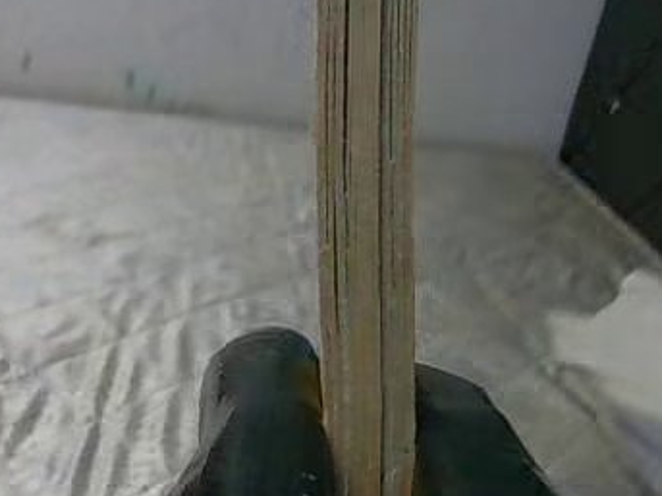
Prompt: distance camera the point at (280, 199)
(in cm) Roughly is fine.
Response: Around 121 cm

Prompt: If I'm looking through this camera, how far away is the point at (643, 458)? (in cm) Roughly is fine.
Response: Around 69 cm

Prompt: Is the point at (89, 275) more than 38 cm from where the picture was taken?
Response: Yes

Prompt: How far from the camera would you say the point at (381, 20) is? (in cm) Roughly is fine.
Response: Around 8 cm

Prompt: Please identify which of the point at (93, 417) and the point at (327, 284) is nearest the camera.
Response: The point at (327, 284)

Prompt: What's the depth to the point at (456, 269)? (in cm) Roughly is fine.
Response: Around 108 cm

